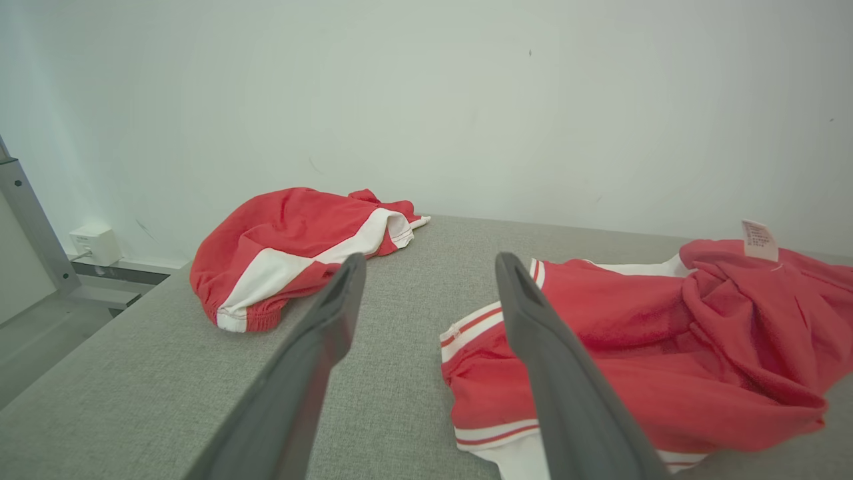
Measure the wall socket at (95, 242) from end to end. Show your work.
True size ≈ 10.9 cm
Endpoints: (87, 224), (105, 265)
Size in the image = sqrt((105 - 87)^2 + (265 - 224)^2) = 45 px
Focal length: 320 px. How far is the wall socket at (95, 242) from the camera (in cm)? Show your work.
Depth = focal length * true size / size in the image = 320 * 10.9 / 45 = 77.5 cm
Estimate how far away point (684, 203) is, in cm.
62.5
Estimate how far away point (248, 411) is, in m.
0.060
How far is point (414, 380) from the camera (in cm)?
23.2
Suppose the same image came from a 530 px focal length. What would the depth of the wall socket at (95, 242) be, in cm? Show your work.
Depth = focal length * true size / size in the image = 530 * 10.9 / 45 = 128.4 cm
